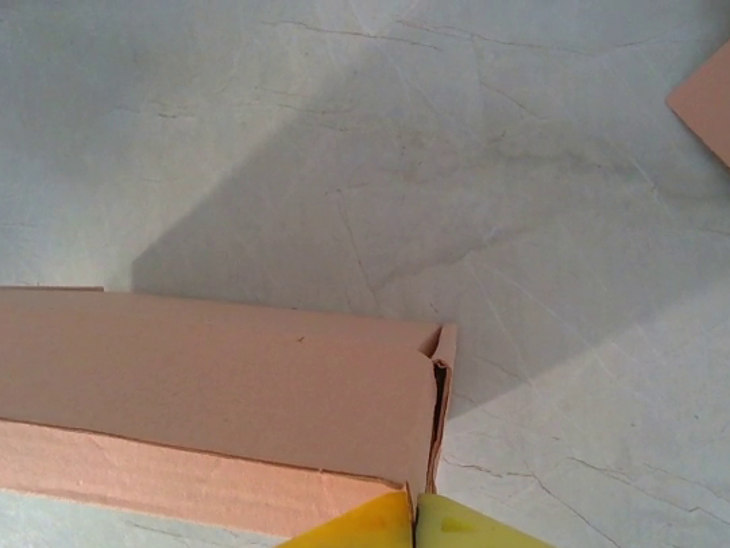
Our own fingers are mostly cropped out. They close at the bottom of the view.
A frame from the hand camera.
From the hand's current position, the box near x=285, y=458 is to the left.
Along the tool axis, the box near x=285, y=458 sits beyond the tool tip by 0.005 m.
